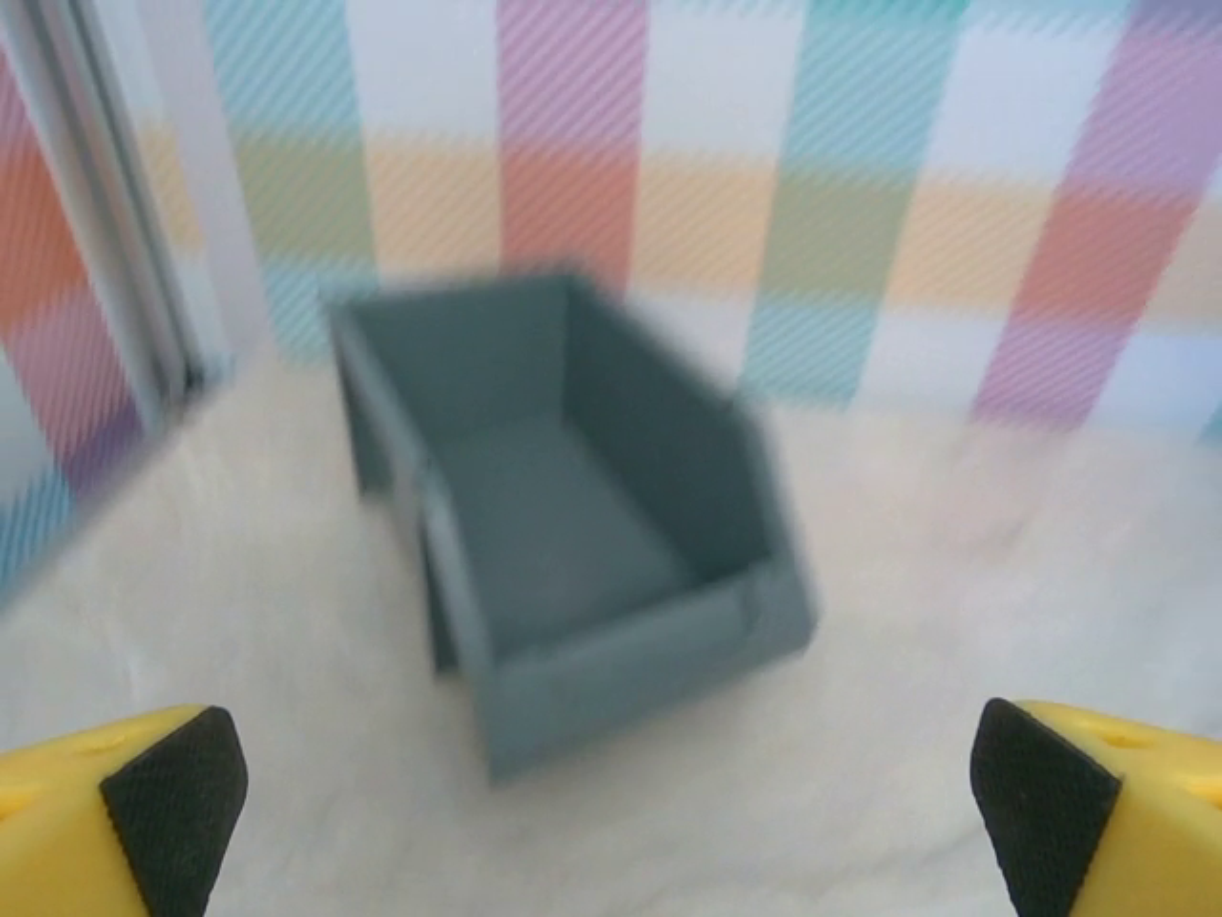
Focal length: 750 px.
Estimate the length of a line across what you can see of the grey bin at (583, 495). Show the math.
Actual size ≈ 15.0 cm
Opposite edges: (413, 544), (738, 406)
Apparent size = sqrt((738 - 413)^2 + (544 - 406)^2) = 353 px
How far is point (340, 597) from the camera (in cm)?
38.3
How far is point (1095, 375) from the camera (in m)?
0.54
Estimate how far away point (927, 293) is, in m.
0.51
